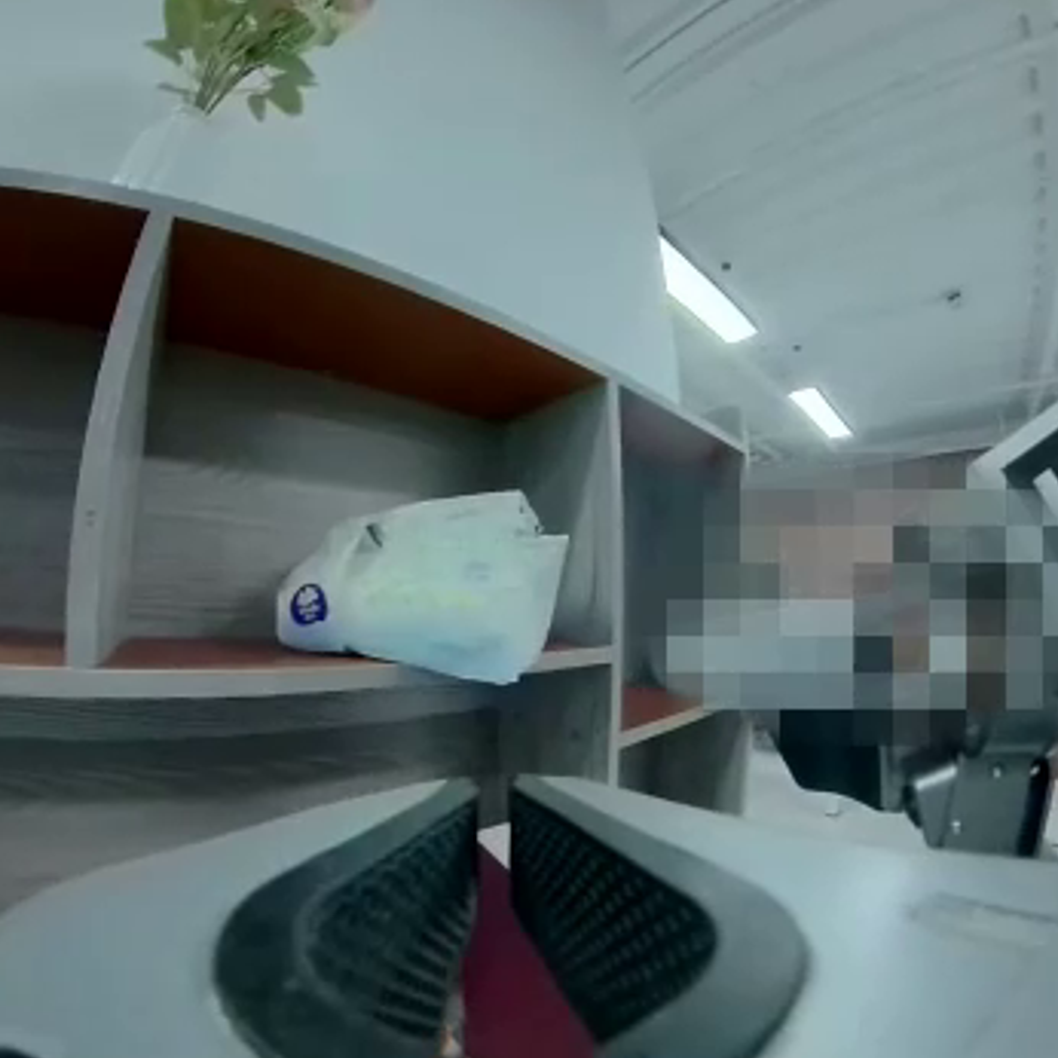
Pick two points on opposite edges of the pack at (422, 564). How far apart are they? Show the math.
Real size: about 8.6 cm
Endpoints: (405, 666), (434, 500)
Size in pixels = sqrt((434 - 405)^2 + (666 - 500)^2) = 169 px
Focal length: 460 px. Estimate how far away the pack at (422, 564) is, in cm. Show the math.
Depth = focal length * real size / size in pixels = 460 * 8.6 / 169 = 23.4 cm
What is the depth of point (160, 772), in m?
0.252
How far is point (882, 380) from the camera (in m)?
2.896
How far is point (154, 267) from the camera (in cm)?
16.0
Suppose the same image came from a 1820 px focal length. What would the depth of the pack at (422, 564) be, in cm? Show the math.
Depth = focal length * real size / size in pixels = 1820 * 8.6 / 169 = 92.6 cm
